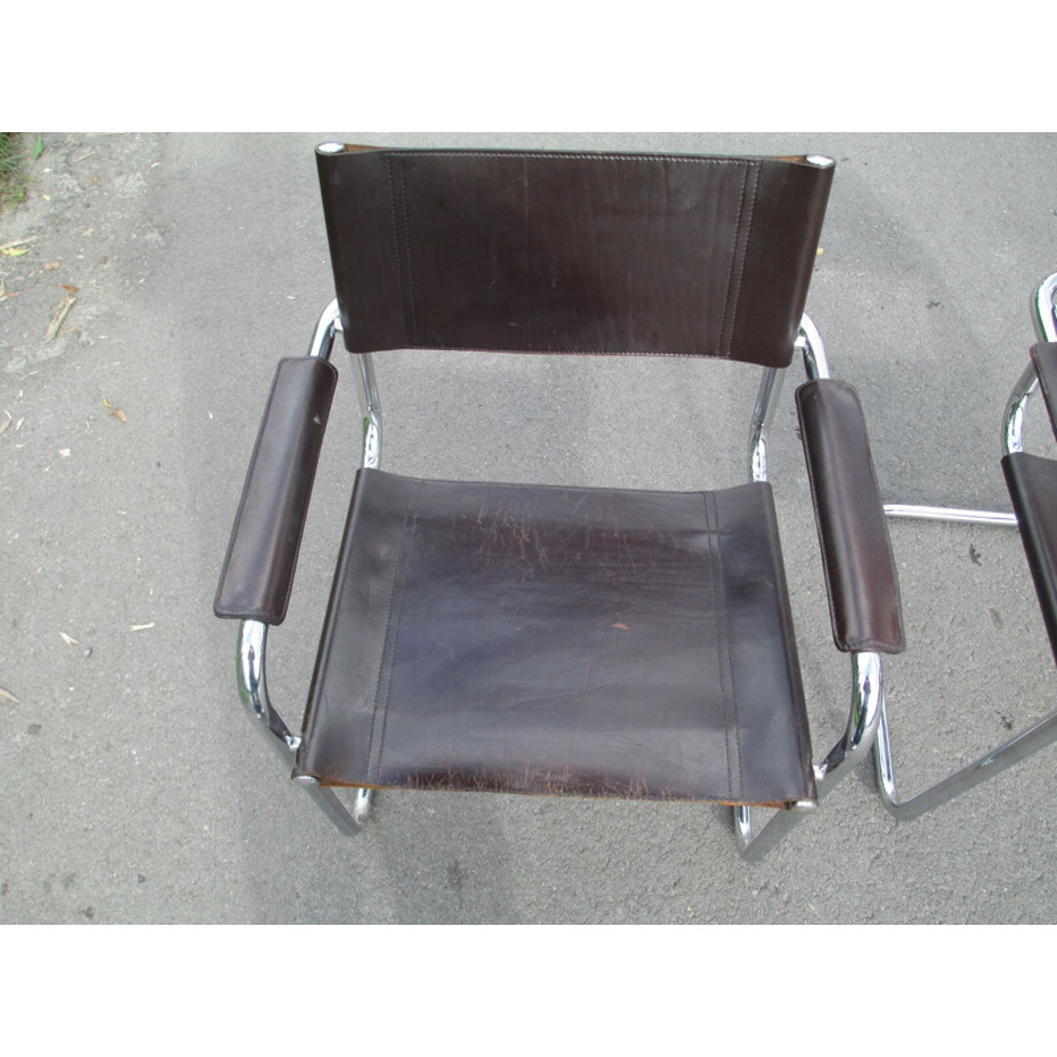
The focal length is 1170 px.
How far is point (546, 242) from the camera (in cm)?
112.6
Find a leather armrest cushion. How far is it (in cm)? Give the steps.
Position in the image: (850, 519)
Edges: (823, 379), (879, 652)
Span in the image = sqrt((879 - 823)^2 + (652 - 379)^2) = 279 px
Physical span ≈ 24.4 cm
Distance = focal length * physical span / span in the image = 1170 * 24.4 / 279 = 102.3 cm
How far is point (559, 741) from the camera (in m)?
1.113
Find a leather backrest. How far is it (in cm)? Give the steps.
Position in the image: (571, 250)
Edges: (329, 238), (813, 258)
Span in the image = sqrt((813 - 329)^2 + (258 - 238)^2) = 484 px
Physical span ≈ 46.3 cm
Distance = focal length * physical span / span in the image = 1170 * 46.3 / 484 = 111.9 cm
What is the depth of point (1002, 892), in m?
1.352
